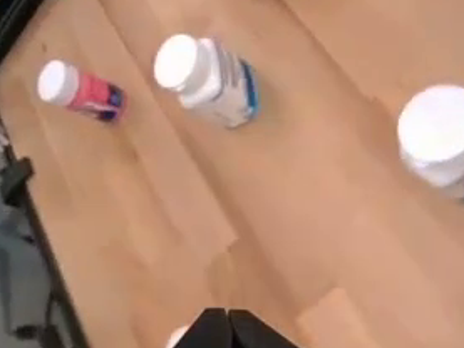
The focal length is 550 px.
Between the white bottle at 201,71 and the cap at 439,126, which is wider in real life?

The white bottle

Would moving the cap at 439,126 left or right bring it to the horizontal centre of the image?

Left

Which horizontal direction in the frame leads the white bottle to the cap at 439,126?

Right

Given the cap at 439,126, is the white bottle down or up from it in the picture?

Up

